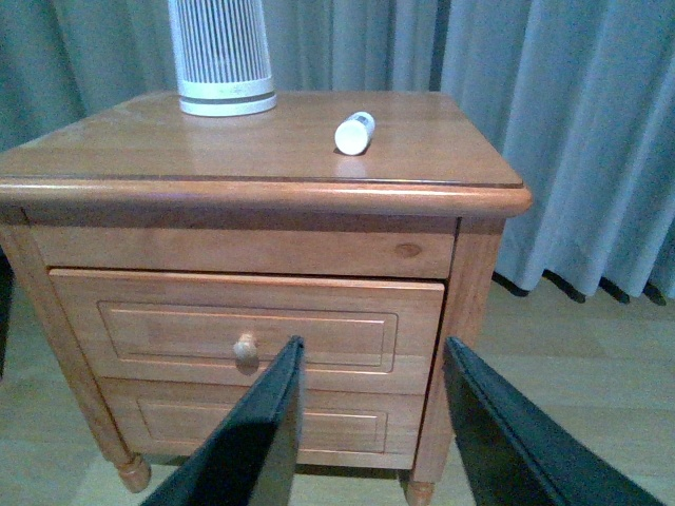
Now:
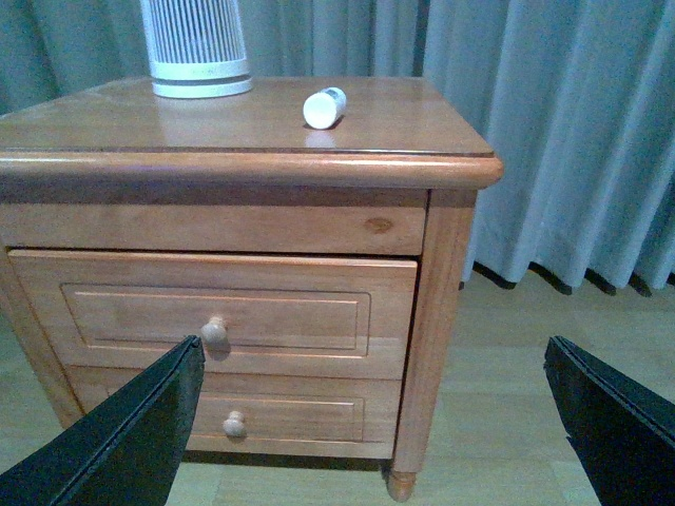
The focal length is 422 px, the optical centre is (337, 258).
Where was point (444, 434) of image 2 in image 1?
hidden
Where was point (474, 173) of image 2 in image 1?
[504, 203]
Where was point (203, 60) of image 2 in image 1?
[230, 79]
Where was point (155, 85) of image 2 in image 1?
[182, 103]
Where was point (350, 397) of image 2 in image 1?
[374, 411]
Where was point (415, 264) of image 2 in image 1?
[442, 286]
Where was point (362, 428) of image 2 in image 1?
[384, 440]
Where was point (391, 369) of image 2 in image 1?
[415, 385]
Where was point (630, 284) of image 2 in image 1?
[644, 292]
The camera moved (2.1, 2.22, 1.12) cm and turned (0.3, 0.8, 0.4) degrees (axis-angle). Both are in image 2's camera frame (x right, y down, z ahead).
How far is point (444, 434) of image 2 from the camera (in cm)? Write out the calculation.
Match in image 1: hidden, so can't triangulate
Estimated depth: about 68.4 cm
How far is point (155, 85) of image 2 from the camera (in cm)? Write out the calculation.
Match in image 1: (182, 103)
Lens distortion: small
Without the rotation = (182, 103) rotated by (-0.3, -0.8, -0.4) degrees = (175, 106)
Parallax in y = 106 - 85 = 21 px
Pixels from centre = 106 - 258 = -152 px
Depth = (focal length * move down - pixels from centre * move ahead) / parallax = (422 * 2.22 - (-152) * 1.12) / 21 = (936.84 - (-170.24)) / 21 = 1107.08 / 21 = 52.7 cm
